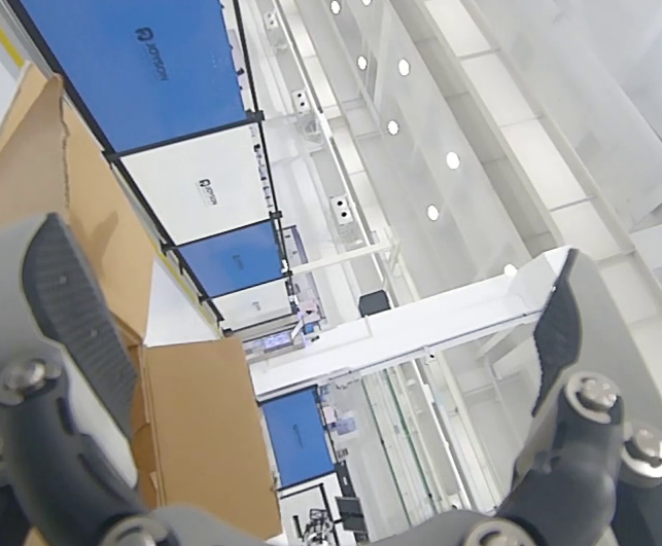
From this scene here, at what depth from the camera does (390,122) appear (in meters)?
7.667

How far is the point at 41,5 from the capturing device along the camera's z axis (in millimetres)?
2217

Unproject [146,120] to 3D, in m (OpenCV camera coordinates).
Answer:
(-1.191, -0.988, 3.073)

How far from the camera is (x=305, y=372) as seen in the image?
624.0 centimetres

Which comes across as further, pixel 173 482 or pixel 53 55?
pixel 53 55

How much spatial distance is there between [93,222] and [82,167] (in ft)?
0.176

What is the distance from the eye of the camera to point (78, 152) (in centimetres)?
40.6

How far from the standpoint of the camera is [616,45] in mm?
4528

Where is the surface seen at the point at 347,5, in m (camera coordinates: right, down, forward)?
(0.278, -4.349, 7.620)

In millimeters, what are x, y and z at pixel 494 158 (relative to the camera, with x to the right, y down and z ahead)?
(2001, -1397, 5955)

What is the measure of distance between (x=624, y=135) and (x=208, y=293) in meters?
4.487

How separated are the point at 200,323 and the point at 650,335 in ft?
14.661

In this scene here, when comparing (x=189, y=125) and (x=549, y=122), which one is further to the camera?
(x=549, y=122)

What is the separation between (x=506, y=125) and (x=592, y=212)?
131.3 centimetres

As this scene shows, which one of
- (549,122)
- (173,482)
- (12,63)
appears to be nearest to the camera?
(173,482)

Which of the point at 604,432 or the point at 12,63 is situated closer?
the point at 604,432

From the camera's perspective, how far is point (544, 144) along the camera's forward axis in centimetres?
542.3

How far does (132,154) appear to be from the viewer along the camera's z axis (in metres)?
3.310

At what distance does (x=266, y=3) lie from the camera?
24.054 feet

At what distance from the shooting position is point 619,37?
4.459 metres

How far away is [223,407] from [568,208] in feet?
17.698

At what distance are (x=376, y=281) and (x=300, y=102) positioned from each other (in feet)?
9.603

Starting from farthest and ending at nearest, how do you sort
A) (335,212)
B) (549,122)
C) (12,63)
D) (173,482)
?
(335,212) > (549,122) > (12,63) > (173,482)
